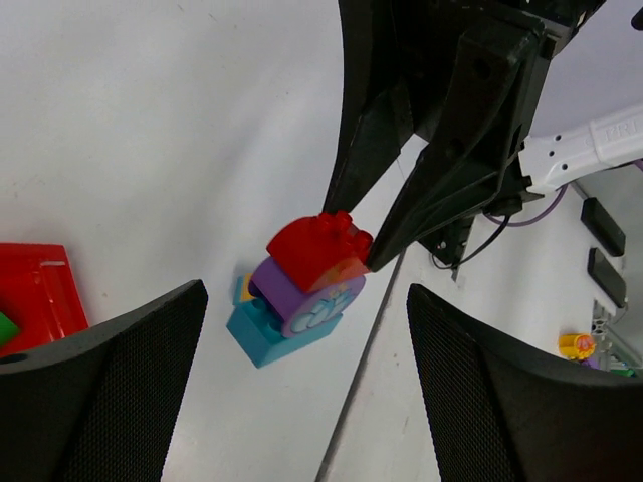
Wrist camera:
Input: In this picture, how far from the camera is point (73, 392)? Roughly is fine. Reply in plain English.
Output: From the lens, point (73, 392) is about 3 inches away.
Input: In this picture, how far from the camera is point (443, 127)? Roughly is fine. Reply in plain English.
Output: From the lens, point (443, 127) is about 6 inches away.
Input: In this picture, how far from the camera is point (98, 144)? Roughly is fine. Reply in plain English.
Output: From the lens, point (98, 144) is about 15 inches away.
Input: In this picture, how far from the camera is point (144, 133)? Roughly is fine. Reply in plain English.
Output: From the lens, point (144, 133) is about 16 inches away.
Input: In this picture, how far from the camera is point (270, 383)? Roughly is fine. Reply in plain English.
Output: From the lens, point (270, 383) is about 16 inches away.
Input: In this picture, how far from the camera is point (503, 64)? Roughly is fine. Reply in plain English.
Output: From the lens, point (503, 64) is about 5 inches away.
